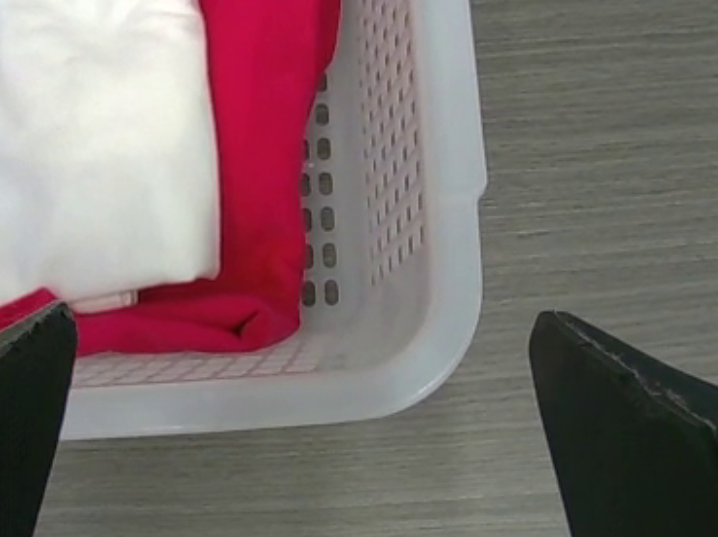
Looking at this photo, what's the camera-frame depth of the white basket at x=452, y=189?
Around 221mm.
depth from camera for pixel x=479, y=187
Approximately 221mm.
